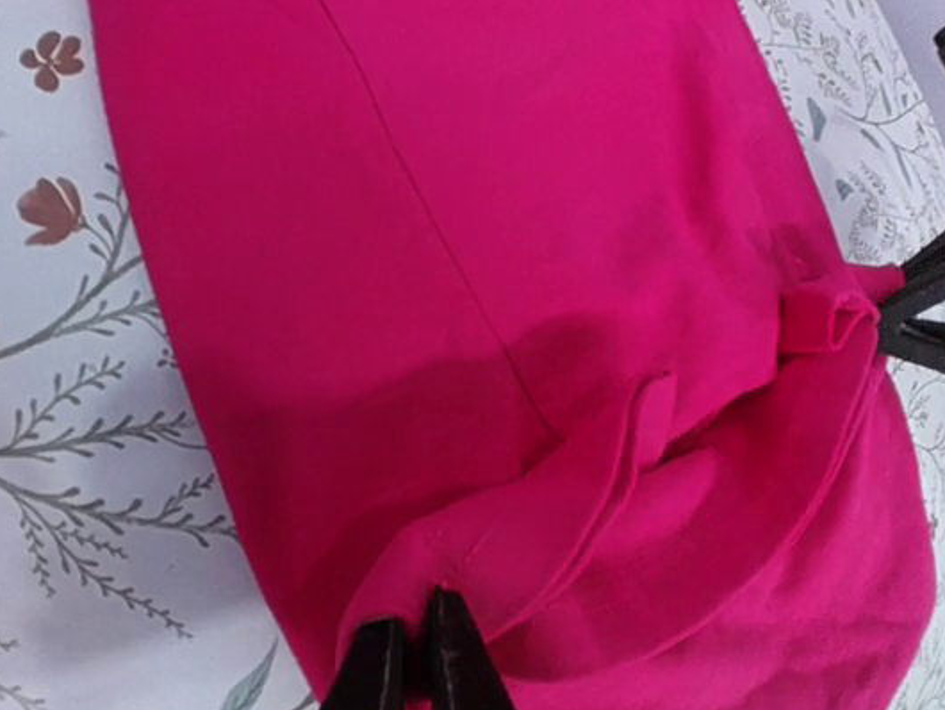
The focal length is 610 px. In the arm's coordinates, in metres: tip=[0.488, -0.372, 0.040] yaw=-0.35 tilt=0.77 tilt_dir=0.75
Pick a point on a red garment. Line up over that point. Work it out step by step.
Red garment: pixel (521, 321)
Where the gripper would land: (417, 613)
Offset right in the picture ≈ 0.039 m
Offset up in the picture ≈ 0.058 m
Picture right, in the arm's axes = (cos(yaw), sin(yaw)) = (cos(-0.35), sin(-0.35)) = (0.939, -0.343)
Picture up, in the arm's axes = (-sin(yaw), cos(yaw)) = (0.343, 0.939)
Move = offset right × picture right + offset up × picture up = 0.039 × (0.939, -0.343) + 0.058 × (0.343, 0.939) = (0.057, 0.041) m
New position = tip + move = (0.488, -0.372) + (0.057, 0.041) = (0.545, -0.331) m
Distance to move = √(0.057² + 0.041²) = 0.070 m
Lined up before moving (within 0.02 m)? 0.070 ≥ 0.02, so no
